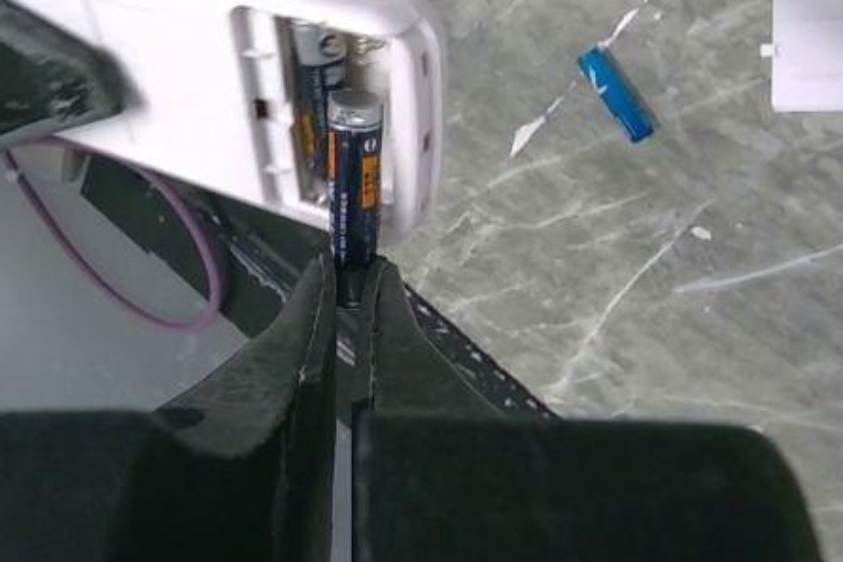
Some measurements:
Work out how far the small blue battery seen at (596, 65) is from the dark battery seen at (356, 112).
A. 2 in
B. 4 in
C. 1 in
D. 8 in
D
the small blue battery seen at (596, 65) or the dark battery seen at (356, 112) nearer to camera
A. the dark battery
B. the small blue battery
A
